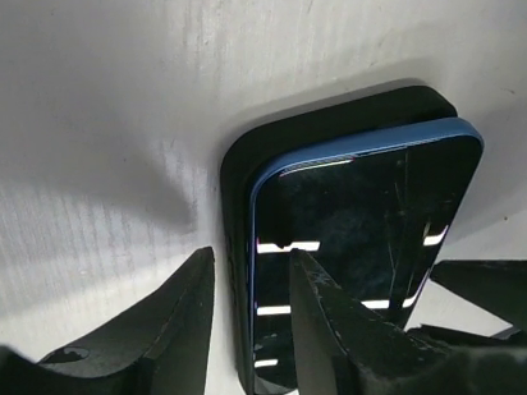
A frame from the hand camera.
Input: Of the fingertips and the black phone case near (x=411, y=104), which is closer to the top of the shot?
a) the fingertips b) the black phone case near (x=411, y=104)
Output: b
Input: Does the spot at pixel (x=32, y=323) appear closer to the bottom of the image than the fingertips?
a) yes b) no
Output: a
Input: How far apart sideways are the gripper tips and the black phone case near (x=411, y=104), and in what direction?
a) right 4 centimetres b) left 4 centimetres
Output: a
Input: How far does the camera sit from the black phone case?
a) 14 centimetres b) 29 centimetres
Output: a
